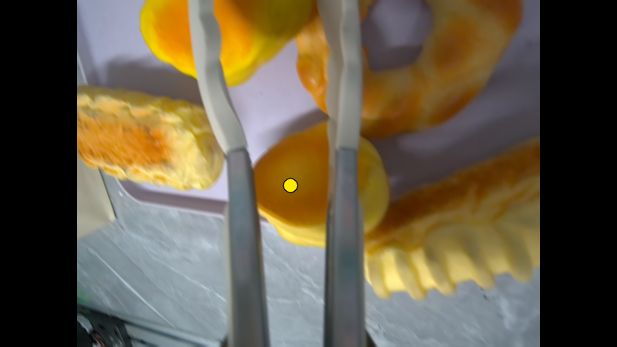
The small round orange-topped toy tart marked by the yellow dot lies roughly 7.0 centimeters from the fingertips.
